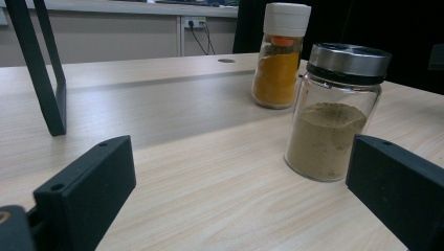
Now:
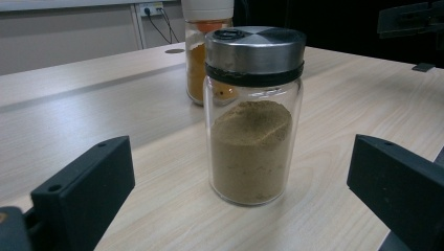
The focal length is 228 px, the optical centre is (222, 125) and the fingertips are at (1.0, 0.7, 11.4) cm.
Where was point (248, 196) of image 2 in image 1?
[322, 171]
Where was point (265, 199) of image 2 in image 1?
[334, 176]
